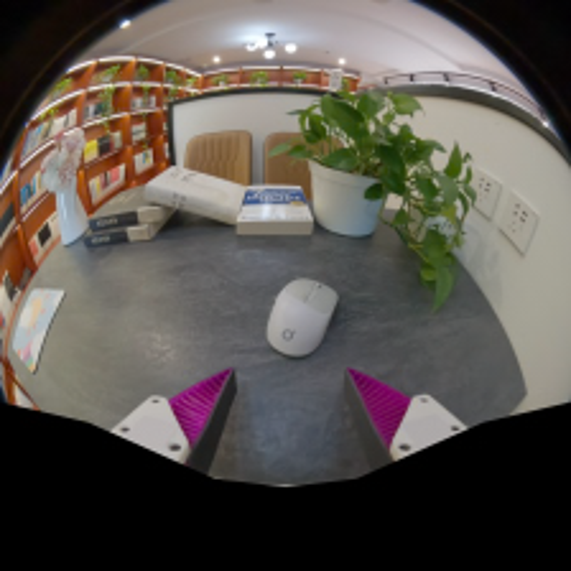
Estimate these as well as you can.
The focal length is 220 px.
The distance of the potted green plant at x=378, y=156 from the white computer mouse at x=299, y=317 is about 9 inches.
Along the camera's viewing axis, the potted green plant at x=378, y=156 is 10 inches out.
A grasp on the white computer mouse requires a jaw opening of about 2 inches.
